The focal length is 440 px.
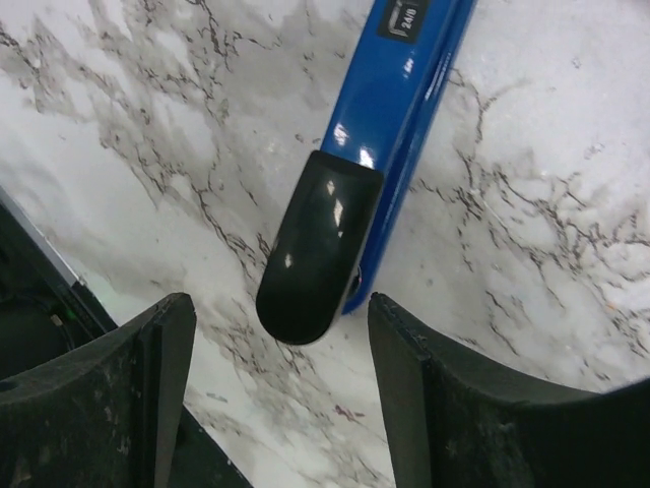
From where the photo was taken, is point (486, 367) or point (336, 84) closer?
point (486, 367)

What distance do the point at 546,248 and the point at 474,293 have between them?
0.03m

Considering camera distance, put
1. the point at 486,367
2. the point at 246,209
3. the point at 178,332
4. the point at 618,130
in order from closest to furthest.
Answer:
the point at 486,367 → the point at 178,332 → the point at 618,130 → the point at 246,209

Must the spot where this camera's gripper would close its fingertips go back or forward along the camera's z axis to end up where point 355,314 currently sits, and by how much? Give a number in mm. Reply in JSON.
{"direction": "forward", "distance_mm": 54}

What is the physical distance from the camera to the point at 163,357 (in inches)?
4.24

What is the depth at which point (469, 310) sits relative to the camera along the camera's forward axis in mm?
188

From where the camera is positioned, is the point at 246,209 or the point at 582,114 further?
the point at 246,209

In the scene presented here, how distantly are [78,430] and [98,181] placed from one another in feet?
0.62

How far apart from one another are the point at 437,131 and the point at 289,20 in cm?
7.7

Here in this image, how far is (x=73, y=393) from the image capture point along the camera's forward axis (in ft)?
0.22

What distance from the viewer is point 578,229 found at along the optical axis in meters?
0.17

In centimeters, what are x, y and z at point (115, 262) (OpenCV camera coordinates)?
(-11.5, 1.0, 23.3)

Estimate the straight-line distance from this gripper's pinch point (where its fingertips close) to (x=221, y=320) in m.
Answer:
0.09

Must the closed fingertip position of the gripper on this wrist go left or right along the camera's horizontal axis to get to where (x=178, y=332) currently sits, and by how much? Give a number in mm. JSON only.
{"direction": "left", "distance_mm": 26}

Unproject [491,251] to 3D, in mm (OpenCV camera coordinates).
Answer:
(66, 3, 182)

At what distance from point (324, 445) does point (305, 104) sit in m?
0.16

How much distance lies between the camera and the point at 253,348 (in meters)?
0.22

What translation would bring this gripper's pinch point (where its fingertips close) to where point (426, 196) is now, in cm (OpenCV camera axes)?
(5.7, -3.9, 3.6)

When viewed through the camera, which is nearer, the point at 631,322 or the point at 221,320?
the point at 631,322

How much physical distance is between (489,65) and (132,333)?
15.4 cm

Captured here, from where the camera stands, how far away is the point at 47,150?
232mm

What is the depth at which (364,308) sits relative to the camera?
0.657 ft

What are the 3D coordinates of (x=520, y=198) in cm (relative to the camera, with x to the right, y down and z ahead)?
(7.5, -1.7, 17.5)

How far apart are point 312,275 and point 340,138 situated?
44 millimetres

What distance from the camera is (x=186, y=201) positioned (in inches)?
8.44

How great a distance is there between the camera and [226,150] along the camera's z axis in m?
0.20

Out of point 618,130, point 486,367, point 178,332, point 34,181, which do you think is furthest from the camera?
point 34,181
